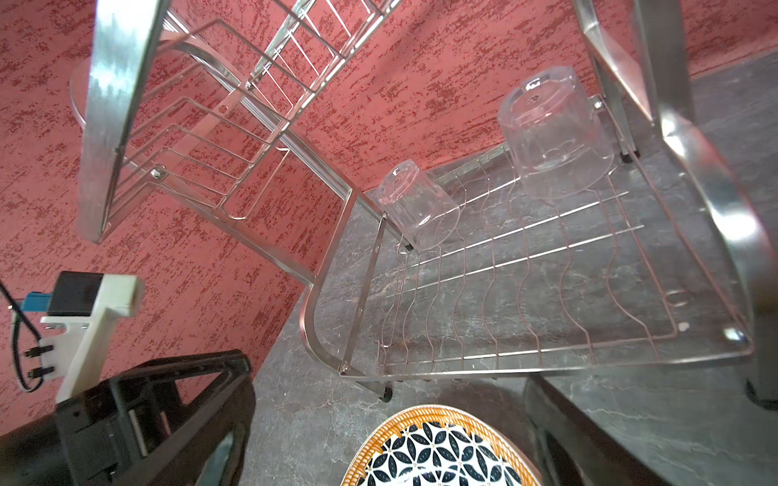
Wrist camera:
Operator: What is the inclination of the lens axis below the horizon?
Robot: 31 degrees
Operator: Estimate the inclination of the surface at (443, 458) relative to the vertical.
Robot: 65 degrees
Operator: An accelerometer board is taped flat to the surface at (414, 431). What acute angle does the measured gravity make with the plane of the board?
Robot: 40 degrees
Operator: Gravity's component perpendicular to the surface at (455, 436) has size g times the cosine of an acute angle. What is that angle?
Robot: 44 degrees
